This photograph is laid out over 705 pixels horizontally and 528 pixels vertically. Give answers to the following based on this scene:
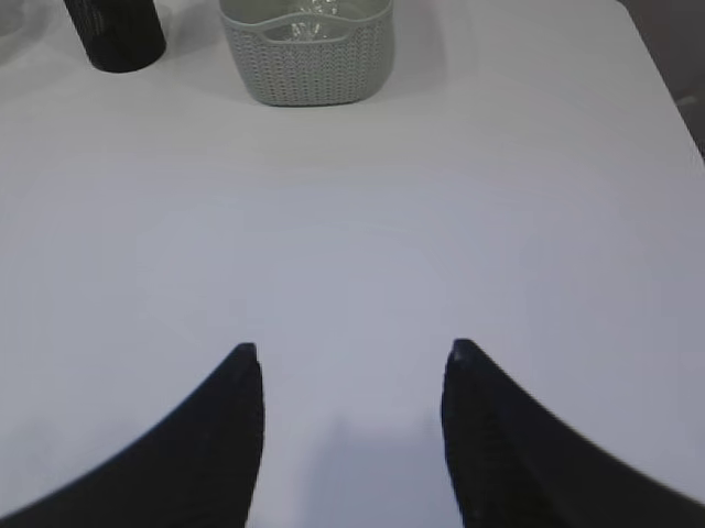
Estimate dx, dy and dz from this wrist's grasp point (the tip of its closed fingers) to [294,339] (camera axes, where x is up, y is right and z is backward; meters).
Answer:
(-0.039, -0.040, -0.245)

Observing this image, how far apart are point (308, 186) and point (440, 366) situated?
18.7 cm

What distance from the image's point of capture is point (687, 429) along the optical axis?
0.326 metres

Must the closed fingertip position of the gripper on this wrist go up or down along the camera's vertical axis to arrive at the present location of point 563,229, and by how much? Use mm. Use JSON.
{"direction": "up", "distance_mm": 37}

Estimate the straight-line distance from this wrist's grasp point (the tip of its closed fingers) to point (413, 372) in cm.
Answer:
24.0

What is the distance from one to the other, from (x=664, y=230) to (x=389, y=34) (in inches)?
10.88

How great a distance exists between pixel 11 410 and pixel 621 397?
1.247 feet

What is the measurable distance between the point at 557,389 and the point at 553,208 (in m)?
0.153

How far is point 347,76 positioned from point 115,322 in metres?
0.280

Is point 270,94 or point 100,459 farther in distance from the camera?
point 270,94

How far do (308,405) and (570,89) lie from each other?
38.8 cm

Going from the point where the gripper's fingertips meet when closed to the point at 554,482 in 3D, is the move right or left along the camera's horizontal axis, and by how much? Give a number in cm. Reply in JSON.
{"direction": "right", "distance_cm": 2.6}

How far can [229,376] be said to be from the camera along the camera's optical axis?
100 millimetres

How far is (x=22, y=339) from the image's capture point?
0.370m

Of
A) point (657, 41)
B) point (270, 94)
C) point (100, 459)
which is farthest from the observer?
point (657, 41)

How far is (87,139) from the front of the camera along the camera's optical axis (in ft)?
1.609

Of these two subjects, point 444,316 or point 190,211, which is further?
point 190,211

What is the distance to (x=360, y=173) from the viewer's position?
460mm

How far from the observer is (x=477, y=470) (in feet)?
0.311

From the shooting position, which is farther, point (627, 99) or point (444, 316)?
point (627, 99)

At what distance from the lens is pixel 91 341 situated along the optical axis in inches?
14.48

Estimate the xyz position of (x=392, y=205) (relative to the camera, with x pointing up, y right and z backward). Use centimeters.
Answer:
(3.1, 3.1, -43.7)

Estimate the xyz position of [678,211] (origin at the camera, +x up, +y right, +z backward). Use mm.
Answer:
(25, 253, -427)

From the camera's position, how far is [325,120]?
50.2 centimetres

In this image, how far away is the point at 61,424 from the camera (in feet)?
1.097

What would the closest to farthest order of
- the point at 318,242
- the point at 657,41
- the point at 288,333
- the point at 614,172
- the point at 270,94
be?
the point at 288,333 < the point at 318,242 < the point at 614,172 < the point at 270,94 < the point at 657,41

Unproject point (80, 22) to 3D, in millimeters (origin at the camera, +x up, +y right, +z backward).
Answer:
(209, -258, -514)
